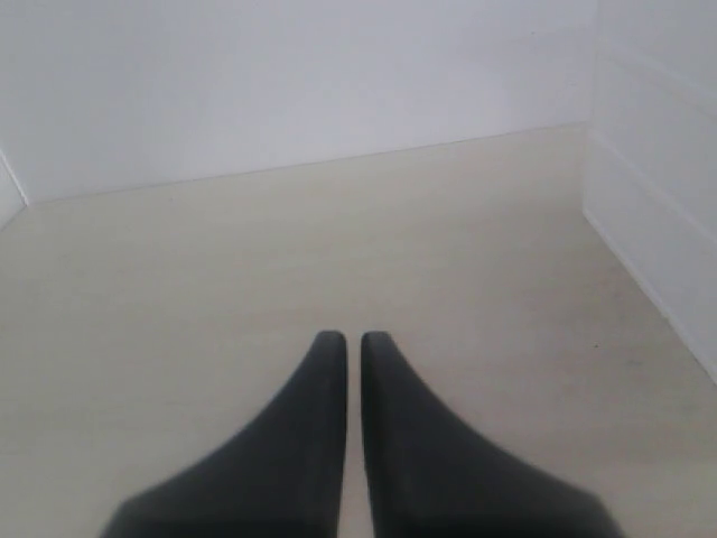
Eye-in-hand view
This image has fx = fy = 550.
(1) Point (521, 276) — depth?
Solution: About 39.4 centimeters
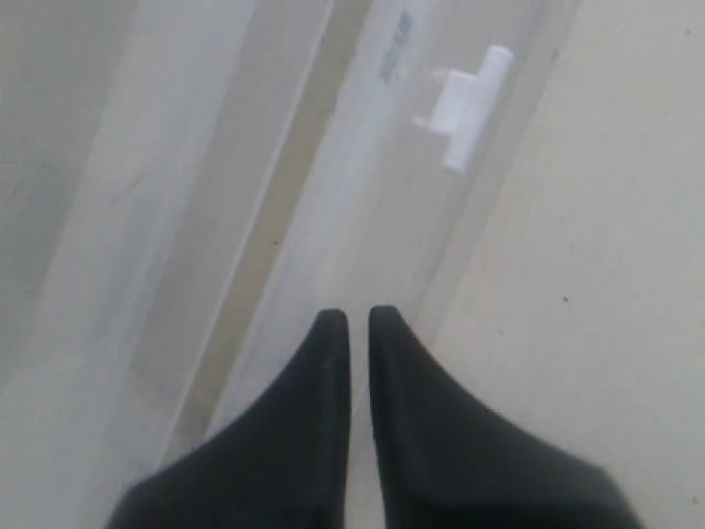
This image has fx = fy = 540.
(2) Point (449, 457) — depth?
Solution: About 6.4 centimeters
